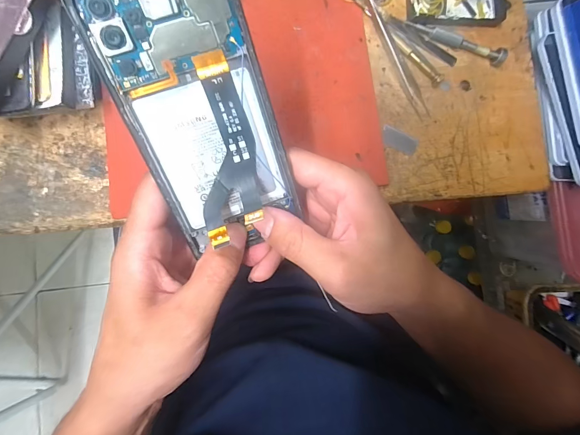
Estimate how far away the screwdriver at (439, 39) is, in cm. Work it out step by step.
Opposite edges: (386, 19), (506, 59)
True span across the line of sight ≈ 12.8 cm
Span in pixels = √((506 − 386)² + (59 − 19)²) = 126 px
Focal length ≈ 320 px
Depth = focal length × true span / span in pixels = 320 × 12.8 / 126 = 32.5 cm
